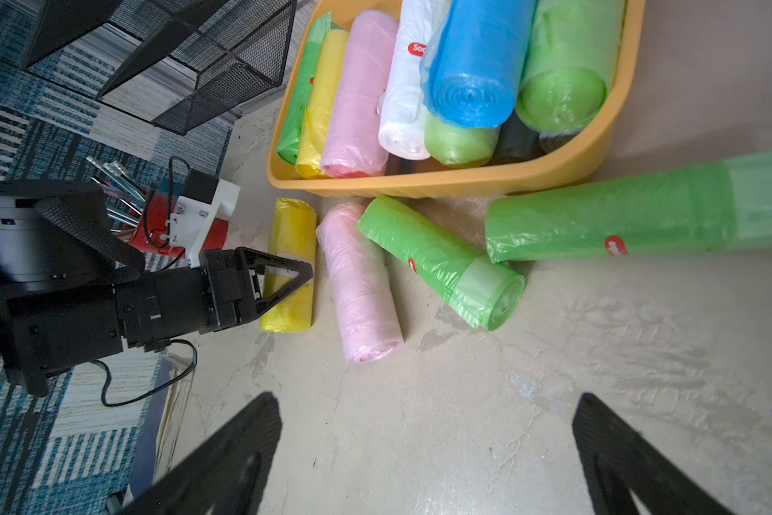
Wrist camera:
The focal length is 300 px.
- If the pink roll near <355, 156> were knocked directly away from the green roll near <481, 287>, would it slide toward the left or right edge of the picture?
= left
- Measuring distance in pixels from the image's bottom edge, which of the pink roll near <355, 156> or the blue roll near <478, 60> is closer?
= the pink roll
- Trimming the picture strip by strip from its top, does the blue roll near <478, 60> survive longer than the green roll near <481, 287>?
= no
- If the blue roll near <478, 60> is ranked as less distant from the camera than the pink roll near <355, 156>, is that ranking correct or wrong?
= correct
- If things can only be pushed rightward in the camera's view, which of the green roll near <481, 287> or the pink roll near <355, 156> should be pushed to widen the gap between them?
= the green roll
